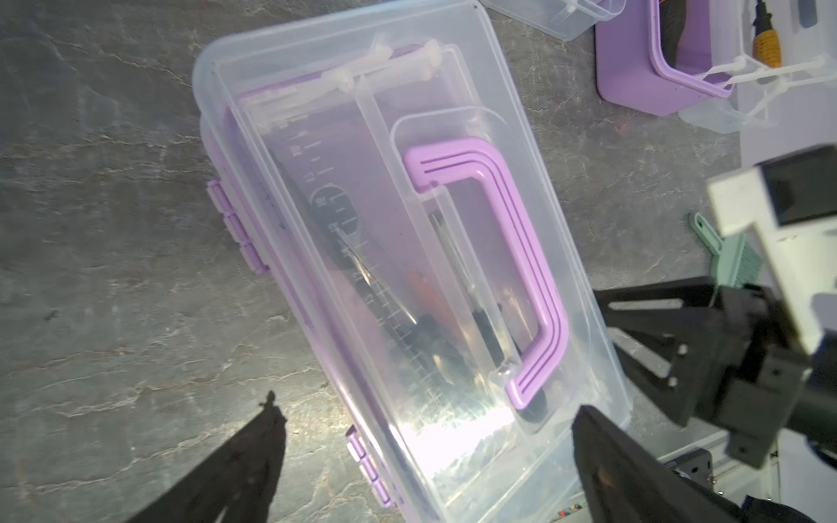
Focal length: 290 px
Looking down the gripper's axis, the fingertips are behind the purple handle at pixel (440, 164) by 69 millimetres.
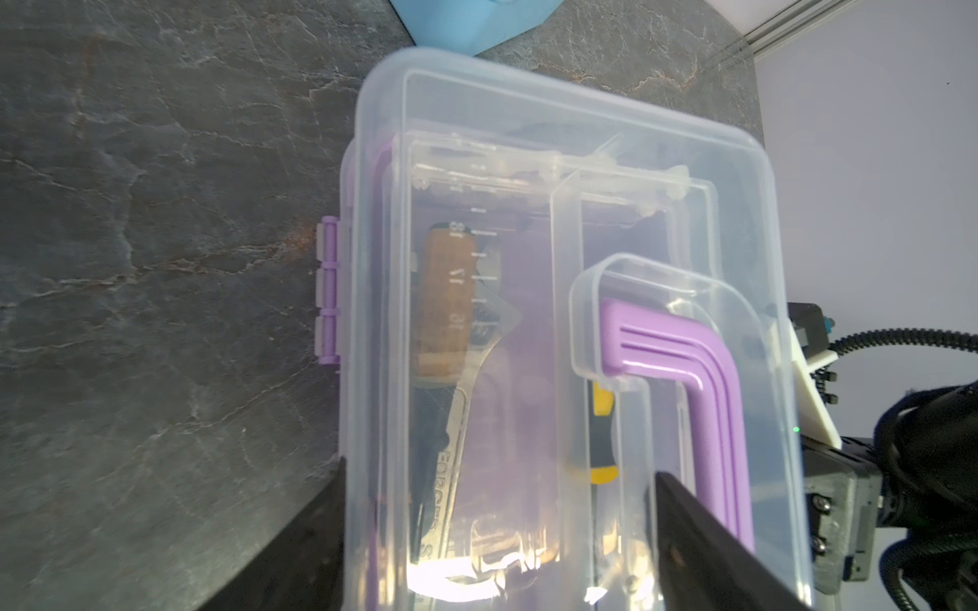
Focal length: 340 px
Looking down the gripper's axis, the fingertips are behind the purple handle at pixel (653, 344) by 23 millimetres.
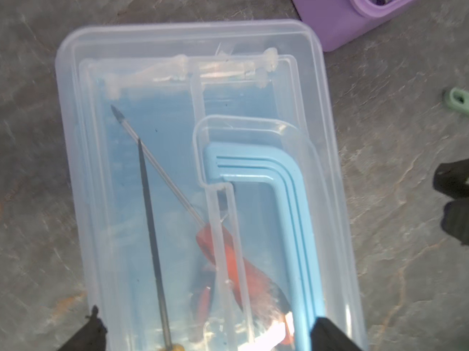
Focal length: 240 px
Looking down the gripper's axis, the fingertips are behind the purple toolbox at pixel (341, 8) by 219 millimetres.
